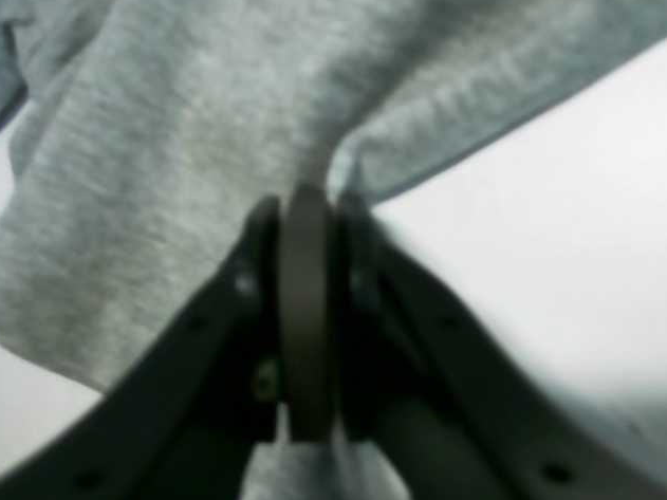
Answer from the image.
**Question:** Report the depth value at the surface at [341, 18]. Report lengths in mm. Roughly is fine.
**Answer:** From the viewpoint of this photo, the surface at [341, 18] is 119 millimetres away.

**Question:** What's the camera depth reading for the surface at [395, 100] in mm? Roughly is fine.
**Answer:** In this image, the depth of the surface at [395, 100] is roughly 117 millimetres.

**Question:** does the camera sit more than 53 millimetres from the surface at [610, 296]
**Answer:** yes

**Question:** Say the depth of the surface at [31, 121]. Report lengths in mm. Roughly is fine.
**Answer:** From where the picture was taken, the surface at [31, 121] is about 160 millimetres away.

